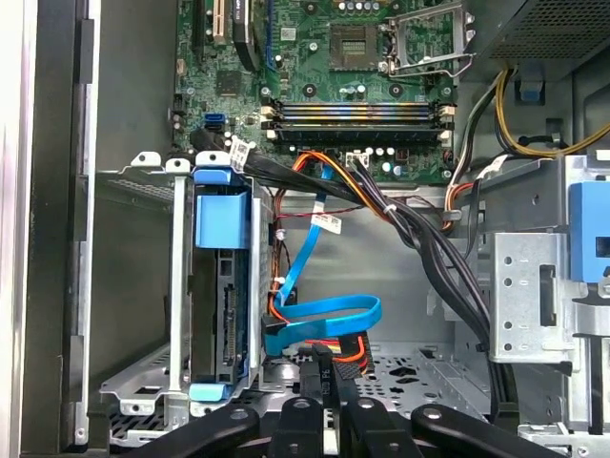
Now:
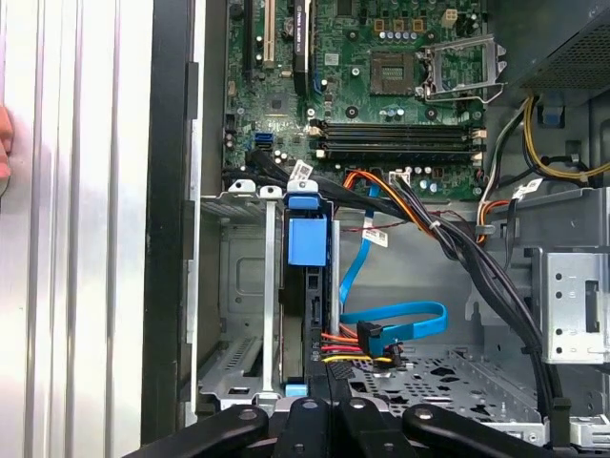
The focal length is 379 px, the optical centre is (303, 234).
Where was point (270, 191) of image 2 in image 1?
[177, 164]
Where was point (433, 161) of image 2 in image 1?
[397, 142]
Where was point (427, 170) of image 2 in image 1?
[389, 151]
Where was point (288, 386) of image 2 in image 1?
[194, 386]
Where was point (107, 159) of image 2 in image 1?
hidden
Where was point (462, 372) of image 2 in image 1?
[424, 373]
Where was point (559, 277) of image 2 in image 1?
[508, 261]
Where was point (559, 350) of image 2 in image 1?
[507, 347]
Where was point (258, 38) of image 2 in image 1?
[208, 12]
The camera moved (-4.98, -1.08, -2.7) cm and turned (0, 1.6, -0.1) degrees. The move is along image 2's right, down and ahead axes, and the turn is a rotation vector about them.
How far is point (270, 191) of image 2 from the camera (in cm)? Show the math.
In image 1: (177, 164)
Lens distortion: small
With the camera's turn undone = (177, 164) rotated by (0, -1.6, 0.1) degrees = (165, 163)
Shift in x = 165 − 270 = -105 px
Pixels from centre = 165 − 303 = -138 px
Depth = (focal length × move right − pixels from centre × move ahead) ÷ shift = (379 × (-4.98) − (-138) × (-2.7)) ÷ (-105) = (-1887.42 − 372.6) ÷ (-105) = -2260.02 ÷ (-105) = 21.5 cm
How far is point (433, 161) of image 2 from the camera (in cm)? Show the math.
In image 1: (397, 142)
Lens distortion: small
With the camera's turn undone = (397, 142) rotated by (0, -1.6, 0.1) degrees = (386, 143)
Shift in x = 386 − 433 = -47 px
Pixels from centre = 386 − 303 = 83 px
Depth = (focal length × move right − pixels from centre × move ahead) ÷ shift = (379 × (-4.98) − 83 × (-2.7)) ÷ (-47) = (-1887.42 − (-224.1)) ÷ (-47) = -1663.32 ÷ (-47) = 35.4 cm
